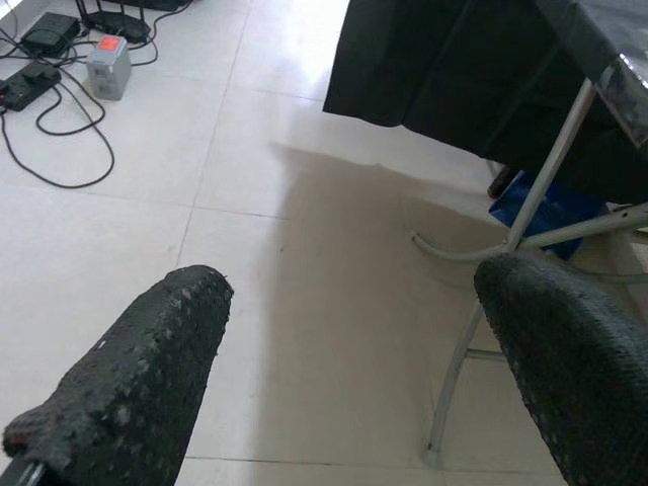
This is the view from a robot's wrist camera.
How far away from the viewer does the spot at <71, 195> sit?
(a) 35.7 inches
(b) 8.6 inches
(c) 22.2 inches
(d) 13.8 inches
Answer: a
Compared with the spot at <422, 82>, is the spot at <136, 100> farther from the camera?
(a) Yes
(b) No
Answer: a
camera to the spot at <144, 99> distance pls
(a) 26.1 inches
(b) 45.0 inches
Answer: b
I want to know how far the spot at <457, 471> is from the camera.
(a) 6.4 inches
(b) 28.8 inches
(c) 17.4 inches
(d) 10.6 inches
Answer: b
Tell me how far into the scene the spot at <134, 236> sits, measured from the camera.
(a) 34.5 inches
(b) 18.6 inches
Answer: a
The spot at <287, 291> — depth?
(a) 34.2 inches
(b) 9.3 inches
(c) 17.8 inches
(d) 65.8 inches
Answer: a
